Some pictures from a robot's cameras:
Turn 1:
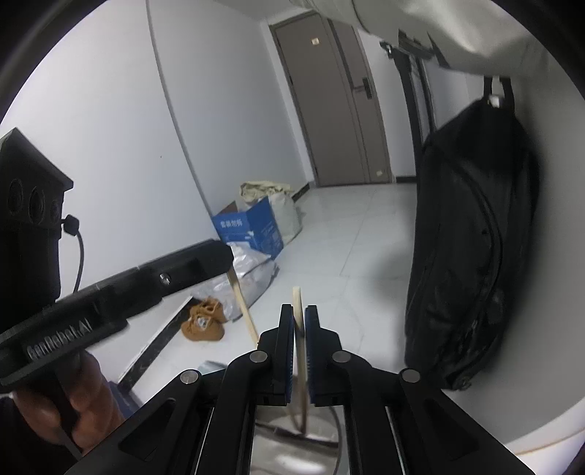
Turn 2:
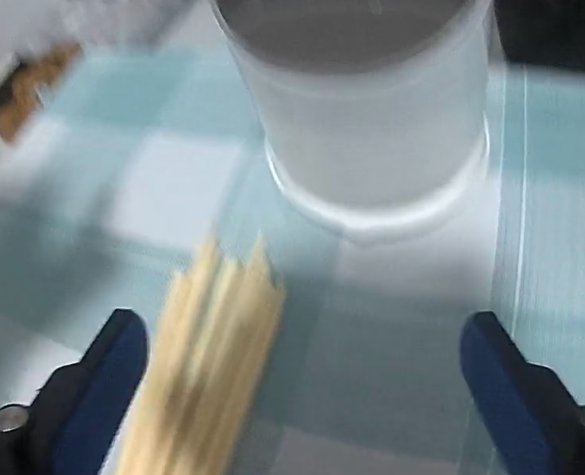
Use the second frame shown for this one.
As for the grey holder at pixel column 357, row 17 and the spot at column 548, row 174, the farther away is the spot at column 548, row 174.
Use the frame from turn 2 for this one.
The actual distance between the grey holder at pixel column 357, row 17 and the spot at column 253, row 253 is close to 12.0 centimeters.
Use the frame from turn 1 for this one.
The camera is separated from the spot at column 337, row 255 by 129.1 centimeters.
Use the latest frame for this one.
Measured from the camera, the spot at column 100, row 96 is 32.2 centimeters away.
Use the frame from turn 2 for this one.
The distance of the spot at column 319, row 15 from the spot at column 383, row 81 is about 3.8 centimeters.
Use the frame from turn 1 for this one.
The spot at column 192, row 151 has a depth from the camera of 111.9 centimeters.
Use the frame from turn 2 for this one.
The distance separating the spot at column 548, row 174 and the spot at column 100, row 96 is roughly 29.4 centimeters.
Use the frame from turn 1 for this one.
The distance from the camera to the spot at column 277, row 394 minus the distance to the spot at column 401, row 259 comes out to -103.2 centimeters.
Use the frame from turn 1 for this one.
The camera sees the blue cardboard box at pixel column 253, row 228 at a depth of 122.3 centimeters.
